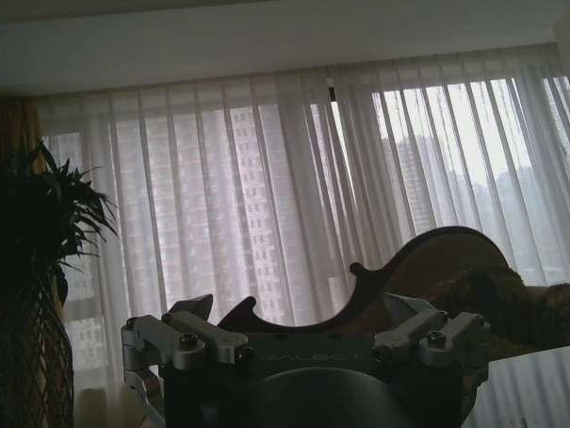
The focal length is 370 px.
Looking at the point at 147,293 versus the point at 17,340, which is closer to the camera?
the point at 17,340

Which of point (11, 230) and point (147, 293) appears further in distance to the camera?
point (147, 293)

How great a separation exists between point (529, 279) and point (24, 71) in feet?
10.963

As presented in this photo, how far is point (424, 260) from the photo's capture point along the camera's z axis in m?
1.847

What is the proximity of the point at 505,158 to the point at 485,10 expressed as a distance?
108.0 cm

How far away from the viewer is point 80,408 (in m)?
2.151

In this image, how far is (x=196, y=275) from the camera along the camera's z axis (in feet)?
7.580

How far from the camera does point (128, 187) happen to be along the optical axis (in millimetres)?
2358

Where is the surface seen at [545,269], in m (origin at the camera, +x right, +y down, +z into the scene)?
(1.805, 0.383, 2.564)

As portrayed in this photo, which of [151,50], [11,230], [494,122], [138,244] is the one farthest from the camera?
[494,122]

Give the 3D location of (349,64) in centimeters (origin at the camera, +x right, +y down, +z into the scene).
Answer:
(46.4, -108.9, 268.8)

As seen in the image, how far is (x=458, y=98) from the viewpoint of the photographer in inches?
107.20

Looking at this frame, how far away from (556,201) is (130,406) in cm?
316.6

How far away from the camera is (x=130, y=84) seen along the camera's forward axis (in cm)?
228.9

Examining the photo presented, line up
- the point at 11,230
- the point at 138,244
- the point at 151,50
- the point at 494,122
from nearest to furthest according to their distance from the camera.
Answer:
the point at 11,230 → the point at 151,50 → the point at 138,244 → the point at 494,122

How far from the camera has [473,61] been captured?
9.131 ft

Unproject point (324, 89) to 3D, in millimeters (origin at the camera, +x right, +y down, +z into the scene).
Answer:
(279, -890, 2628)

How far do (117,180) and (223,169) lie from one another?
2.249 ft

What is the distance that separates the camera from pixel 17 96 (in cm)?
221.8

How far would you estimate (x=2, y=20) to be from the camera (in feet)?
5.080

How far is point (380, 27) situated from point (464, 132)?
108.6 centimetres

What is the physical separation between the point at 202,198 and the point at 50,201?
3.245 ft

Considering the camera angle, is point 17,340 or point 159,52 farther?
point 159,52
